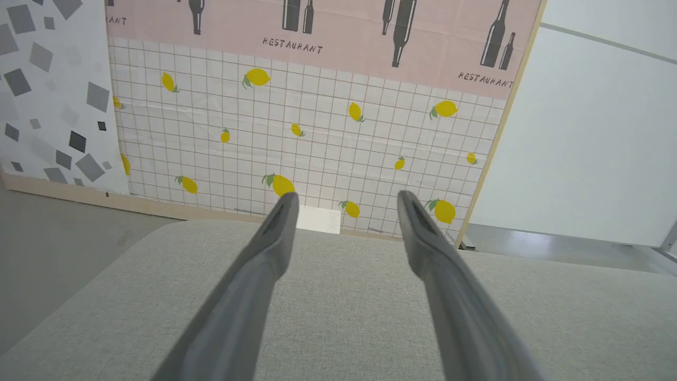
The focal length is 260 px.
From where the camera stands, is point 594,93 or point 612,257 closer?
point 594,93
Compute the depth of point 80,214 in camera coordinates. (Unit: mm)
971
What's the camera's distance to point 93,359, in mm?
213
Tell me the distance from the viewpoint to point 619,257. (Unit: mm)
1171
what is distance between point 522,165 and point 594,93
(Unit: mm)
364
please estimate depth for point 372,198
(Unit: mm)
954
